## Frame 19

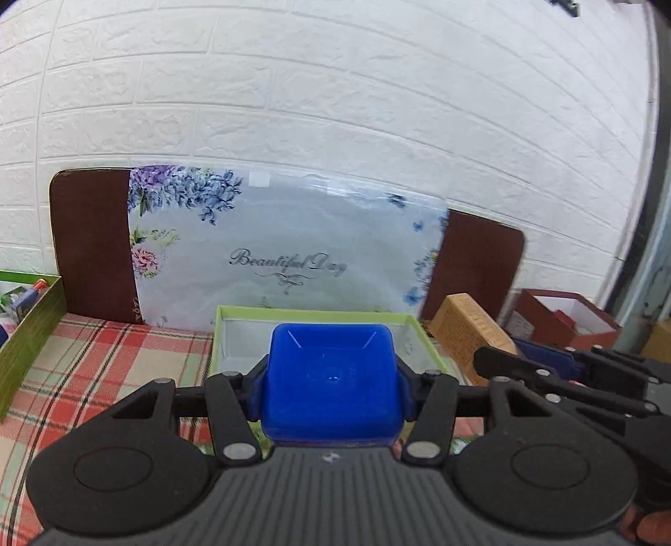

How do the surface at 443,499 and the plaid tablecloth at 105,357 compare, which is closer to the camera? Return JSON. {"result": "surface at 443,499"}
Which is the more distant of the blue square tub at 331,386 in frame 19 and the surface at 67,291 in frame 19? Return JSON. {"result": "surface at 67,291 in frame 19"}
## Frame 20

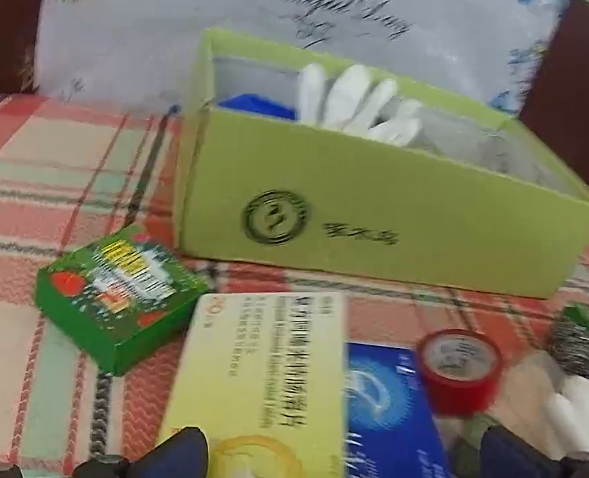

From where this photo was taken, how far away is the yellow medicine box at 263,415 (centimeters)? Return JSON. {"result_cm": 16.1}
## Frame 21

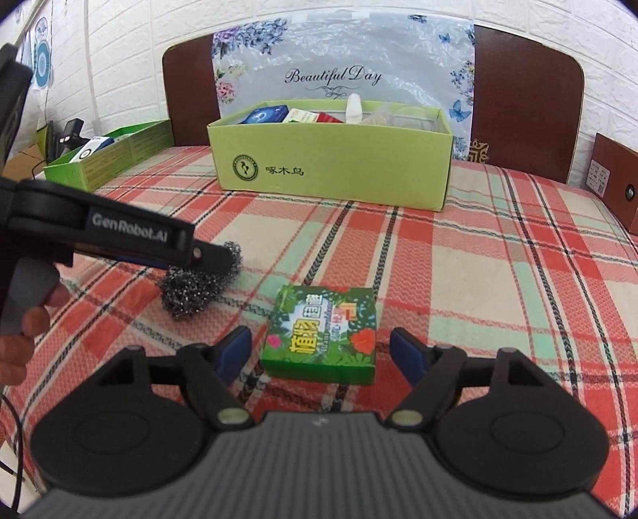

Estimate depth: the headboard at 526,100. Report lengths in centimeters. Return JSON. {"result_cm": 33.9}
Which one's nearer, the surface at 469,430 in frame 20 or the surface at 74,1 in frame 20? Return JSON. {"result": "surface at 469,430 in frame 20"}
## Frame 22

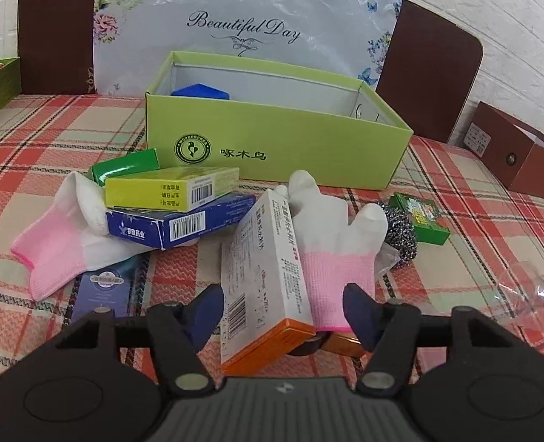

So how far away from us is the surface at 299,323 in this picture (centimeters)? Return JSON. {"result_cm": 14.5}
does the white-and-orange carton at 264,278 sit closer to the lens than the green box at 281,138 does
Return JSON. {"result": true}
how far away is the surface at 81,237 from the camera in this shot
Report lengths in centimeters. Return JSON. {"result_cm": 19.7}
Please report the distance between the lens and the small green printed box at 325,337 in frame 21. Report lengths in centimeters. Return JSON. {"result_cm": 14.2}
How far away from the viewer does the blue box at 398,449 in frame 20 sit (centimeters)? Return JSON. {"result_cm": 18.0}
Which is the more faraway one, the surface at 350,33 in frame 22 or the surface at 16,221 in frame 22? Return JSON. {"result": "surface at 350,33 in frame 22"}
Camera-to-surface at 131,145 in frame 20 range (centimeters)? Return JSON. {"result_cm": 35.6}
